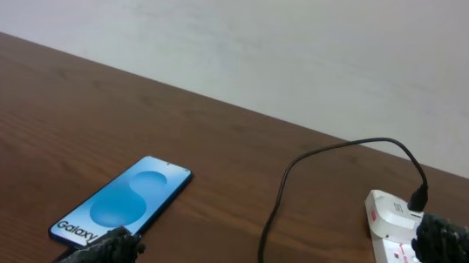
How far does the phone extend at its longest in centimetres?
15.1
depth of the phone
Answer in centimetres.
30.8
